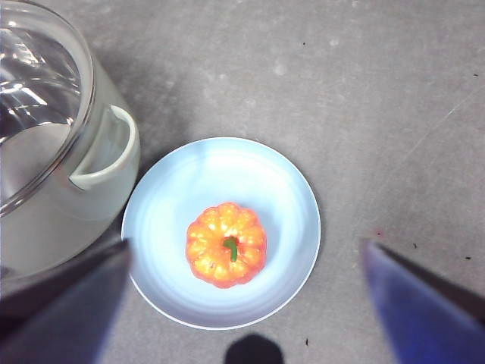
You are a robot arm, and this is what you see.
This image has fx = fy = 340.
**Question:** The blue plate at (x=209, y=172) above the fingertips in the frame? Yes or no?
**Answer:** yes

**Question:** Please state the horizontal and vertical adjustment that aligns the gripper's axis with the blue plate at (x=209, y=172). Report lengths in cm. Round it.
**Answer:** left: 4 cm, then down: 6 cm

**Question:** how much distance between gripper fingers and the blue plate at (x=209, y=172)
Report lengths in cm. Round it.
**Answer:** 27 cm

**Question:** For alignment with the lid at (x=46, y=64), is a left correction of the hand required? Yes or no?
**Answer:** yes

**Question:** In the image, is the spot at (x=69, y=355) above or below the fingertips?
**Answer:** below

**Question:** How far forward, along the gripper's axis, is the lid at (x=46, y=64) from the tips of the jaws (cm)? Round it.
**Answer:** 26 cm

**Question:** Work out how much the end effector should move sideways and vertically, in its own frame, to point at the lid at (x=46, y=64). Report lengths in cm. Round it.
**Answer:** left: 21 cm, then up: 6 cm

